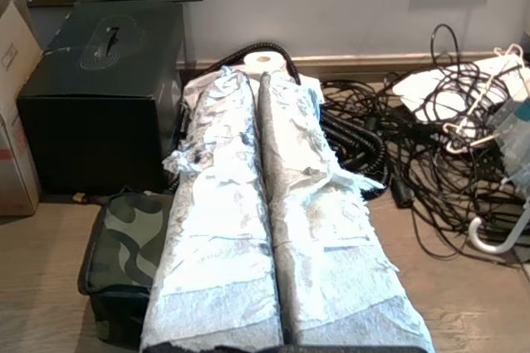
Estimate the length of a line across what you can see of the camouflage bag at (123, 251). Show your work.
True size ≈ 22.9 cm
Edge pixels: (101, 340), (138, 193)
Apparent size = sqrt((138 - 101)^2 + (340 - 193)^2) = 152 px
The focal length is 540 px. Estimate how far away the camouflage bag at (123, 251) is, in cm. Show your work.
Distance = focal length * true size / apparent size = 540 * 22.9 / 152 = 81.4 cm
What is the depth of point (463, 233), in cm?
96.8
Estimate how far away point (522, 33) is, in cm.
127.5
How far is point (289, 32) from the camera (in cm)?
129.7
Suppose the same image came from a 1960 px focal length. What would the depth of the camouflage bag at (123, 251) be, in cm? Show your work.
Distance = focal length * true size / apparent size = 1960 * 22.9 / 152 = 295.3 cm
